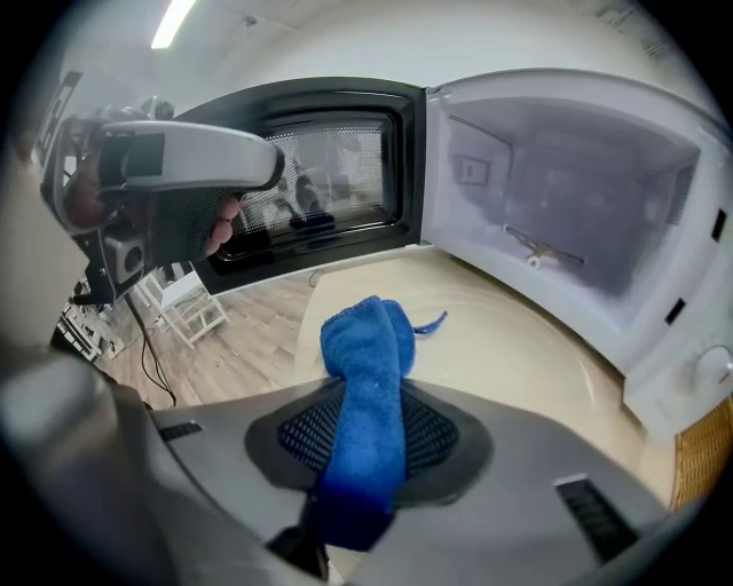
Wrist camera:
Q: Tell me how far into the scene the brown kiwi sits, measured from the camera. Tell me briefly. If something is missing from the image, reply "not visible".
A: not visible
